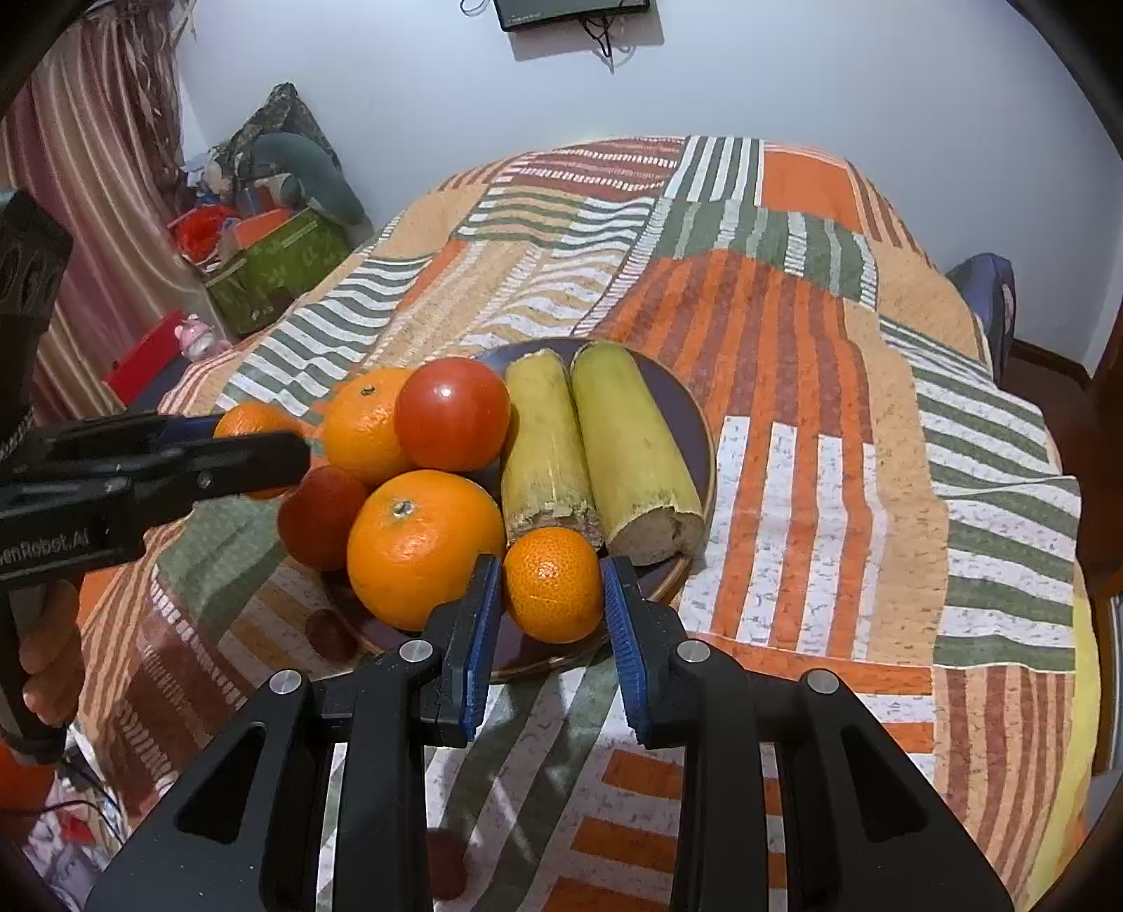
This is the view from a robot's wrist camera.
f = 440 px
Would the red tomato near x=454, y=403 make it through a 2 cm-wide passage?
No.

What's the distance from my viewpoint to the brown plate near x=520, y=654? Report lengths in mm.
That's 137 mm.

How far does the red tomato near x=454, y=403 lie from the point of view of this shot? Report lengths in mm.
Somewhere near 157 mm.

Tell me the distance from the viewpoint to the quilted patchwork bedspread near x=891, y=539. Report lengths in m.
0.129 m from the camera.

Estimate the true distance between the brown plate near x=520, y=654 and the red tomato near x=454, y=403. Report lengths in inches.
Just about 3.6 in.

